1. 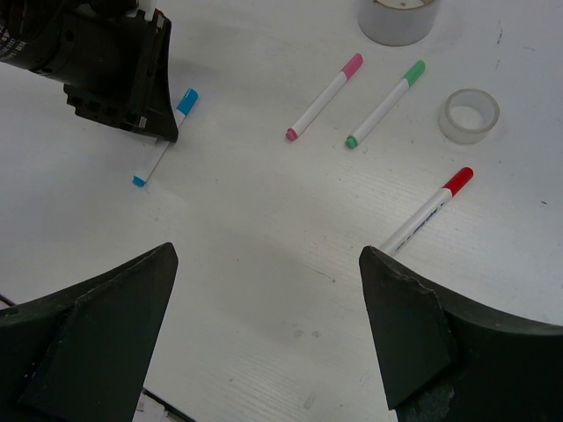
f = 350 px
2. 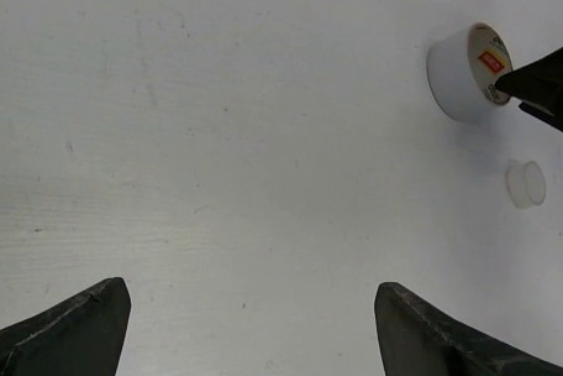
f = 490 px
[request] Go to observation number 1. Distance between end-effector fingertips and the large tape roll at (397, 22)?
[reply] 32 centimetres
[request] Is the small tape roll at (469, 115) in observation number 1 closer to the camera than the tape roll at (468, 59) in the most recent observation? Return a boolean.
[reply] true
